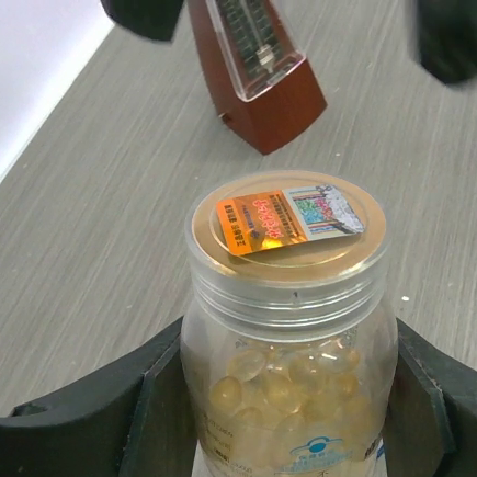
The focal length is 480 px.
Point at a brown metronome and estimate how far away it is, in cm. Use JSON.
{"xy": [263, 87], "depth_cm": 45.4}
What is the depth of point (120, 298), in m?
0.453
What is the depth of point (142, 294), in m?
0.449
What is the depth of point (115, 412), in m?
0.073
